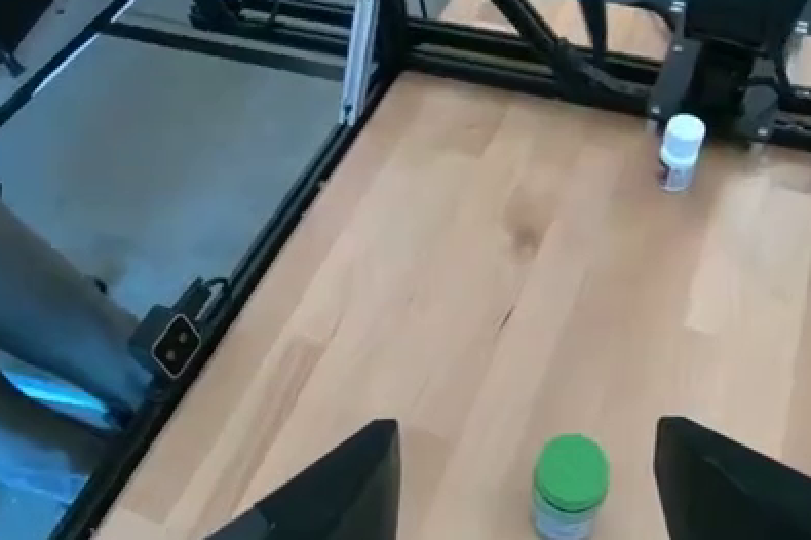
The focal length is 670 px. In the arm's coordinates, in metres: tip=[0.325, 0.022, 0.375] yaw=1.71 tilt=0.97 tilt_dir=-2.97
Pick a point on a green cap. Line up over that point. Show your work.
Green cap: pixel (571, 475)
Going straight down, the gripper lands: below the picture
Error right in the picture ~ 0.034 m
Error up in the picture ~ 0.118 m
Picture right, in the arm's axes = (cos(yaw), sin(yaw)) = (cos(1.71), sin(1.71)) = (-0.139, 0.990)
Picture up, in the arm's axes = (-sin(yaw), cos(yaw)) = (-0.990, -0.139)
Move = error right * picture right + error up * picture up = 0.034 * (-0.139, 0.990) + 0.118 * (-0.990, -0.139) = (-0.122, 0.017) m
Target = tip + move = (0.325, 0.022) + (-0.122, 0.017) = (0.203, 0.039) m
Length of the move = sqrt((-0.122)**2 + 0.017**2) = 0.123 m
Lined up already (within 0.02 m)? 0.123 >= 0.02, so no
